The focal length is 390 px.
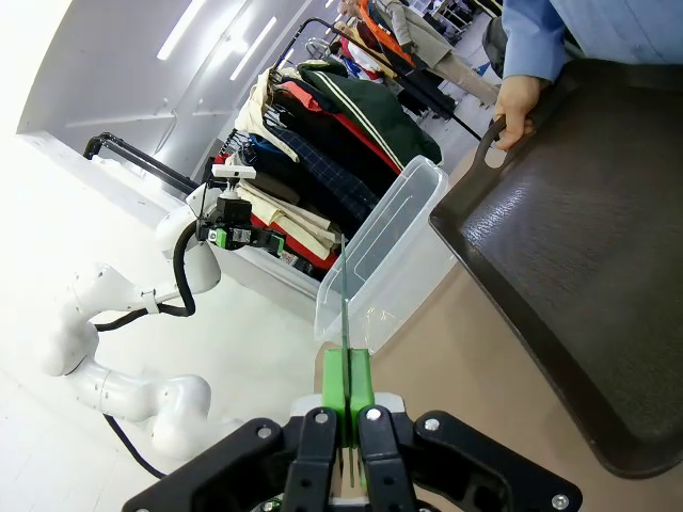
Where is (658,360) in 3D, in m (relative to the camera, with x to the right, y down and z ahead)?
(0.201, 0.060, 0.179)

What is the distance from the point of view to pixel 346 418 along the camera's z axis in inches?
4.59

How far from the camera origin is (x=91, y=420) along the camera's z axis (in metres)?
2.196

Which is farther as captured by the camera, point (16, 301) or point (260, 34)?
point (260, 34)

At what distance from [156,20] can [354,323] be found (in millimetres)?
2747

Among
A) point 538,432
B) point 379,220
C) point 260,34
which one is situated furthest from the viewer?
point 260,34

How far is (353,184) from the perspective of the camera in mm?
1694

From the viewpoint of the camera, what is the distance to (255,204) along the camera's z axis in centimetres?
180.8

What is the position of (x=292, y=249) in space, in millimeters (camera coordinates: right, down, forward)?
(-273, -89, 2120)

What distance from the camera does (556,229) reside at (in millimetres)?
324

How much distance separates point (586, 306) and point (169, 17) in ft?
10.225

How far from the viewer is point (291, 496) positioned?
7.5cm

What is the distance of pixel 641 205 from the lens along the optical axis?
0.791 ft

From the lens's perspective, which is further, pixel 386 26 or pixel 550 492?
pixel 386 26

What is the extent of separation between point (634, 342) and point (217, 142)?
6416 millimetres

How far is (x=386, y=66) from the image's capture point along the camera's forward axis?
9.857ft

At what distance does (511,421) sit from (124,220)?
1.844 metres
